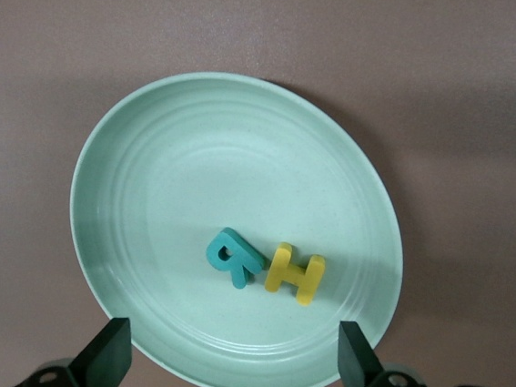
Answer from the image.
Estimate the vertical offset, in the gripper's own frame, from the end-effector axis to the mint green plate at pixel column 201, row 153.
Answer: up: 3.5 inches
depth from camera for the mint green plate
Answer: approx. 8.2 inches
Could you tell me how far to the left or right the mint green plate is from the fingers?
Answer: left: 0.9 inches
